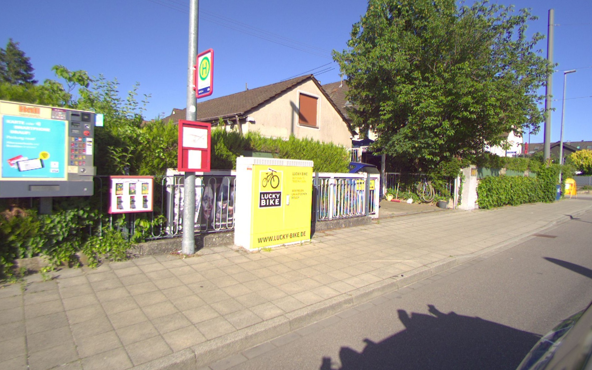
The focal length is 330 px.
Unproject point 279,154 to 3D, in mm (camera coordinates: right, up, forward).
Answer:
(-360, 624, 6969)

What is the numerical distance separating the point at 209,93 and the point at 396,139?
9.35 meters

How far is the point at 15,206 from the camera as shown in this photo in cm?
382

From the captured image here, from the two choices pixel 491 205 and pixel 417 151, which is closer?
pixel 417 151

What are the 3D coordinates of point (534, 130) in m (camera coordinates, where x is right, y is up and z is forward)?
(8.61, 1.88, 12.00)

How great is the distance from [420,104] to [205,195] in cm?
818

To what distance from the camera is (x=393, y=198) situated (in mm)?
14443

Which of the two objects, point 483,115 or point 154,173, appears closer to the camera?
point 154,173

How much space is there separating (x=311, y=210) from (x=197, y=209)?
108 inches

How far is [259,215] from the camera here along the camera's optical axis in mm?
5483

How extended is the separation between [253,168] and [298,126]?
8696 millimetres

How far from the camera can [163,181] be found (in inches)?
208

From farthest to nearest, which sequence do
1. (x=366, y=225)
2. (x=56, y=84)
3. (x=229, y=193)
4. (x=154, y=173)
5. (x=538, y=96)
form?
(x=538, y=96), (x=56, y=84), (x=366, y=225), (x=229, y=193), (x=154, y=173)

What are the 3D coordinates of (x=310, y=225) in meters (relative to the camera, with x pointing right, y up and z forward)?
(0.30, -0.84, 7.08)

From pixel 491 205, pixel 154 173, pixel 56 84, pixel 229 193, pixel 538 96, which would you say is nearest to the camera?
pixel 154 173

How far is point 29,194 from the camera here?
366 cm

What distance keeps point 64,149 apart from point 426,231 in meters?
7.45

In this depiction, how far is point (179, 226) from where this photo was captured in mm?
5356

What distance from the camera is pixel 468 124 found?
11.9 meters

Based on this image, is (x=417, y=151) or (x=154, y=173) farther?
(x=417, y=151)

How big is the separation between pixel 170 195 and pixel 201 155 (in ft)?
2.79

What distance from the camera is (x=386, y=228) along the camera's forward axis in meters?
8.00

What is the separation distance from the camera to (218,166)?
234 inches
